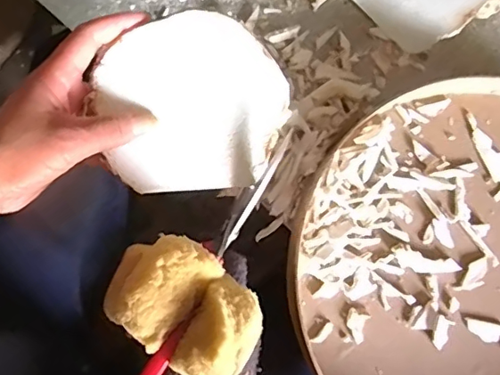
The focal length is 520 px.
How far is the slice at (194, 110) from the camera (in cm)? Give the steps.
Opposite edges: (91, 102), (290, 102)
Actual size ≈ 12.9 cm
Size in the image = 290 - 91 = 199 px
Depth = focal length * actual size / size in the image = 520 * 12.9 / 199 = 33.7 cm
